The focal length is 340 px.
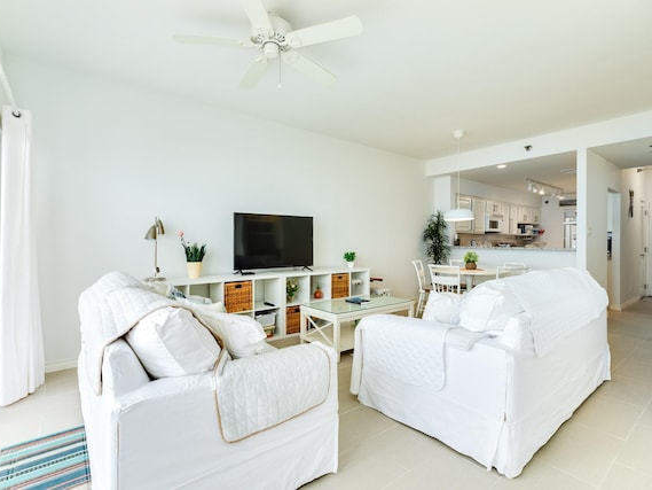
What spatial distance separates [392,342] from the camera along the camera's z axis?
2.11 metres

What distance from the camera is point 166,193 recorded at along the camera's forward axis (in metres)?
3.46

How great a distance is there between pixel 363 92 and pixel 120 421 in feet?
11.0

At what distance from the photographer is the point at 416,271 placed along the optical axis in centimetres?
582

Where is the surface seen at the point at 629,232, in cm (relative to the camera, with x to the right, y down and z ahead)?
(561, -23, 654)

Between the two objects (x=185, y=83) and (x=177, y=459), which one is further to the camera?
(x=185, y=83)

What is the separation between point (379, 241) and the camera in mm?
5622

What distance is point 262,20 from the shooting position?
76.2 inches

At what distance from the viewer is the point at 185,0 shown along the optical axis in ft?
6.96

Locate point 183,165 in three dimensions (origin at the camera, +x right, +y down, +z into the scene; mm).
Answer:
(-1522, -845, 3582)

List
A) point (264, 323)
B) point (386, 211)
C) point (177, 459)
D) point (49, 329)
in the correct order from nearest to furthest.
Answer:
point (177, 459) < point (49, 329) < point (264, 323) < point (386, 211)

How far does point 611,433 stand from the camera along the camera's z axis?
2131 mm

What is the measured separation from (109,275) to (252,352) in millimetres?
1245

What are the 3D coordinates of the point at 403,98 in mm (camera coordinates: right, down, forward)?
(815, -1546, 3628)

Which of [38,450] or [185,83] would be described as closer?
[38,450]

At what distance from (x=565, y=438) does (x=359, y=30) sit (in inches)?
104

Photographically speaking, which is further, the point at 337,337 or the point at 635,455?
the point at 337,337

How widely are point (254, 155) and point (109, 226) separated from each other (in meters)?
1.80

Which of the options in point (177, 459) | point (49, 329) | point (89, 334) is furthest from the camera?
point (49, 329)

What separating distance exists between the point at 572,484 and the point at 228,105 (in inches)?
161

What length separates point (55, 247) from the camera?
2886 mm

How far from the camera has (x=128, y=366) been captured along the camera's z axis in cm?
121

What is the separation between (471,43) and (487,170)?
3868 mm
